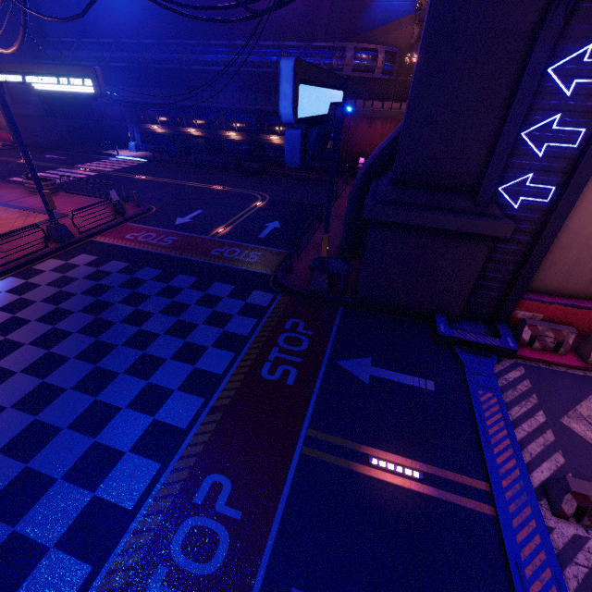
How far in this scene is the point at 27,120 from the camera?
34875 millimetres

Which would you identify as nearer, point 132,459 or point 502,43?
point 132,459

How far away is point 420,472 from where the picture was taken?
262 inches

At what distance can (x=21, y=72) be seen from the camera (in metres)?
11.0

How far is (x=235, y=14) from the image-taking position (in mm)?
36875

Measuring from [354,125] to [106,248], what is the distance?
2523cm

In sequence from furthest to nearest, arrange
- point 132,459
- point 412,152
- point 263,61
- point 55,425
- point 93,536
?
point 263,61 → point 412,152 → point 55,425 → point 132,459 → point 93,536

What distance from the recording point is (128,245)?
51.2 feet

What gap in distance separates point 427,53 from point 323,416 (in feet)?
32.8

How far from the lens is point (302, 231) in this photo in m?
14.5

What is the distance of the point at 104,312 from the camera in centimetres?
1095

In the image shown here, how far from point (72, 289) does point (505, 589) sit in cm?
1543

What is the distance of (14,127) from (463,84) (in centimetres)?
1708

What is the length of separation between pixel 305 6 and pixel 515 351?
53713 mm

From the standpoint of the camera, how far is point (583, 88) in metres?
7.32

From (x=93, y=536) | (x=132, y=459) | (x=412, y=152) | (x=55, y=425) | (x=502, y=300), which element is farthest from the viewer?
(x=502, y=300)

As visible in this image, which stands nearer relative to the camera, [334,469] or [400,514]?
[400,514]

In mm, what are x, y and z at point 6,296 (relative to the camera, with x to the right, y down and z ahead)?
(-11192, 18, 11461)

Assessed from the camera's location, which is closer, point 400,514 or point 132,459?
point 400,514

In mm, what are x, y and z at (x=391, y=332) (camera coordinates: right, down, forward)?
(3477, 1327, 10750)

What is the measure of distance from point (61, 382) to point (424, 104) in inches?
507

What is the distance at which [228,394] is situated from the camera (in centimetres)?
823

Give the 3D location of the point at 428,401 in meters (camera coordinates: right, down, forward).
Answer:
(3.74, 2.98, 8.34)
